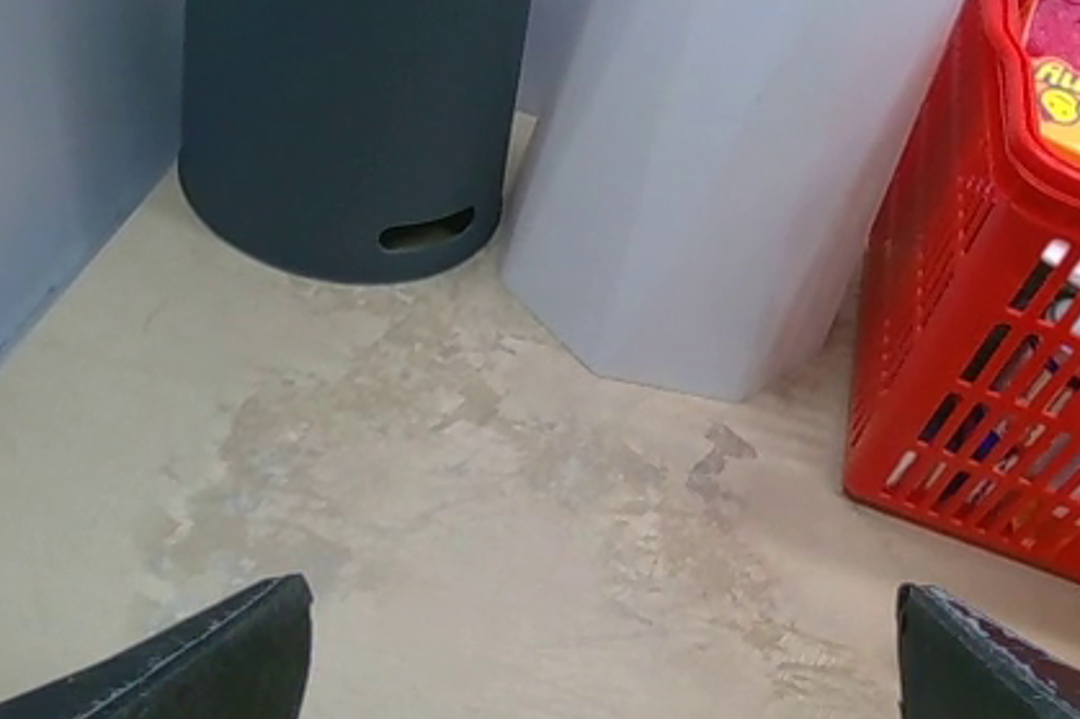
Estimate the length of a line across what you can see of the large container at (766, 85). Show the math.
True size ≈ 16.5 cm
Edges: (587, 20), (903, 136)
Size in pixels = sqrt((903 - 587)^2 + (136 - 20)^2) = 337 px
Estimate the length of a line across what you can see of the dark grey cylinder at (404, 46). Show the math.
True size ≈ 16.6 cm
Edges: (187, 39), (522, 51)
Size in pixels = sqrt((522 - 187)^2 + (51 - 39)^2) = 335 px
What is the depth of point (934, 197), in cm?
52.5
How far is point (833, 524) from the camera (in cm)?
55.3
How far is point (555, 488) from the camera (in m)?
0.513
